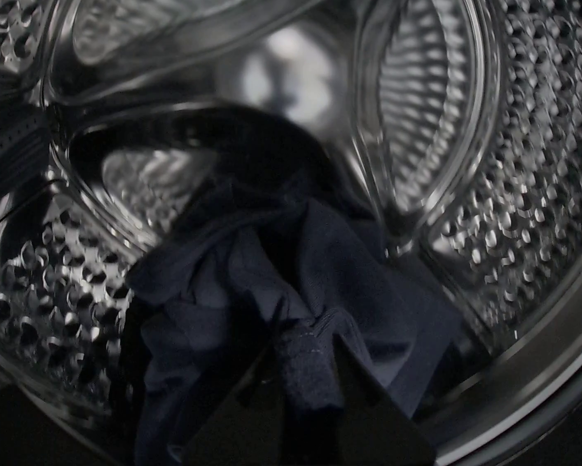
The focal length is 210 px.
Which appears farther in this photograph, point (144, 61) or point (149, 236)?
point (149, 236)

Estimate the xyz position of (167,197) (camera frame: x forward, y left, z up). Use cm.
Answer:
(20.9, 13.2, 3.6)

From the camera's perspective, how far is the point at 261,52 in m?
0.121

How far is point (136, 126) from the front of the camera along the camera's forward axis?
0.494 feet

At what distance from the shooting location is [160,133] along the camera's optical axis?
0.523 ft

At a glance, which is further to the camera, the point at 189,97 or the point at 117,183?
the point at 117,183

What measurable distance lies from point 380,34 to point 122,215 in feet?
0.994

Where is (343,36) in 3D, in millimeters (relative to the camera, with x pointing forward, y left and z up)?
(116, -37, 144)

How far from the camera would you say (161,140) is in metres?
0.165

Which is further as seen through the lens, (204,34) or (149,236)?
(149,236)

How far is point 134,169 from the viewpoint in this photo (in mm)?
182

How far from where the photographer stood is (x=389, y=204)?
0.772 ft

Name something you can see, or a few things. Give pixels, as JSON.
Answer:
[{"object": "drum", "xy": [534, 146]}, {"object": "dark blue garment", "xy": [338, 271]}]

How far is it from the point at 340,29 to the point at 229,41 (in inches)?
3.21

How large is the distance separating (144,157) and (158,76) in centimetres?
8.0

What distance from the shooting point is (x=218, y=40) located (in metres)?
0.112

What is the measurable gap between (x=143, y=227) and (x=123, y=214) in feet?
0.090

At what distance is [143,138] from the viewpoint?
16.0 cm
